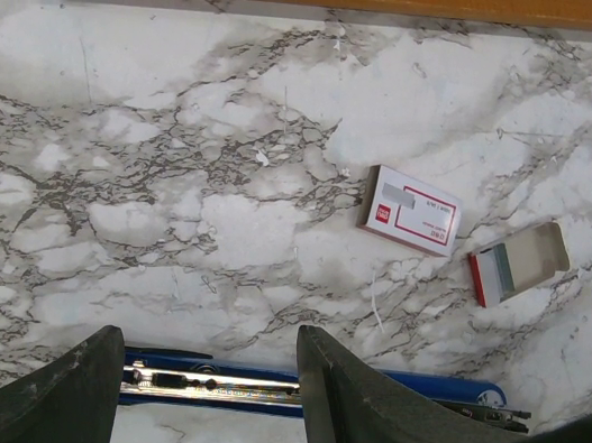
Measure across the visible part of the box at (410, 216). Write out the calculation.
Actual size ≈ 4.2 cm
Endpoints: (400, 243), (423, 182)
Size in pixels = √((423 - 400)² + (243 - 182)²) = 65 px
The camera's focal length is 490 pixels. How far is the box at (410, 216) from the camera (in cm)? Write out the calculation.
Distance = focal length · actual size / size in pixels = 490 · 4.2 / 65 = 31.7 cm
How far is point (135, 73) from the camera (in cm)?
24.7
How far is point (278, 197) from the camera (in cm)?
27.9
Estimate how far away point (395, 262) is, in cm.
31.1
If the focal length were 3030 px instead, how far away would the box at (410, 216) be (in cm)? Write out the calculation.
Distance = focal length · actual size / size in pixels = 3030 · 4.2 / 65 = 195.8 cm
